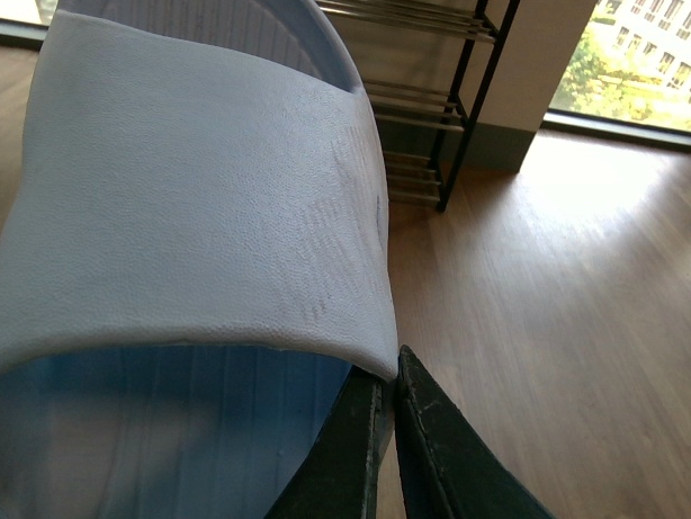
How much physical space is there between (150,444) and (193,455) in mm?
12

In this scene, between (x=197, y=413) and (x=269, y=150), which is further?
(x=197, y=413)

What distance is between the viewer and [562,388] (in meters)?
0.663

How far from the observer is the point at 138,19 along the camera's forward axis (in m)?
0.112

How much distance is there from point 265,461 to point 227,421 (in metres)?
0.016

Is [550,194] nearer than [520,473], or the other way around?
[520,473]

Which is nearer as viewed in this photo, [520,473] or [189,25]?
[189,25]

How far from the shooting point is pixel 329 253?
8.3cm

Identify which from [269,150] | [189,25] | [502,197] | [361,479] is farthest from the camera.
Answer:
[502,197]

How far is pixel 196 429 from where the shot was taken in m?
0.126

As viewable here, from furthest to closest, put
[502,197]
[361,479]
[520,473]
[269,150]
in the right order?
[502,197] > [520,473] > [269,150] > [361,479]

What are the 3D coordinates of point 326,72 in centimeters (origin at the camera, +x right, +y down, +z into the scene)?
(-0.5, -4.9, 11.8)

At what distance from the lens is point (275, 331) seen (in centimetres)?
7.0

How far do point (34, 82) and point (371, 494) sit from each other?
10.9cm

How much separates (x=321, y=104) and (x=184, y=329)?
2.49 inches

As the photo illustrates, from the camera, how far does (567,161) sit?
4.070 ft

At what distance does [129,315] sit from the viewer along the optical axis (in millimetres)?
65

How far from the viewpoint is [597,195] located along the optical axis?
3.677 ft

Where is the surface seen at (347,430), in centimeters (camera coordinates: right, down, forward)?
(0.0, 2.7, 7.0)

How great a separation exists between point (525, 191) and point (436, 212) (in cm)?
28.1

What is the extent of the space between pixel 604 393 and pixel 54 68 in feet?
2.529

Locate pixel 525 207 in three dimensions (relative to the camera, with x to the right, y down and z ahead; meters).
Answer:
(0.409, -0.118, 1.015)

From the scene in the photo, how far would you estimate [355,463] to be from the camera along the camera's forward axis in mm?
64
